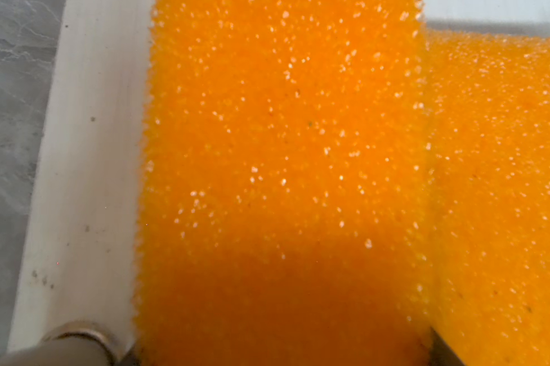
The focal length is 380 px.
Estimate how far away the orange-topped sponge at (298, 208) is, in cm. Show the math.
Actual size ≈ 6.6 cm
Opposite edges: (140, 207), (426, 210)
Size in the image = √((426 - 140)² + (210 - 207)²) = 286 px
Distance from the camera = focal length · actual size / size in the image = 380 · 6.6 / 286 = 8.8 cm
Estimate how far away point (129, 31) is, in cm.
14.6
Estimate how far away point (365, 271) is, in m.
0.085
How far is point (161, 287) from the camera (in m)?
0.081
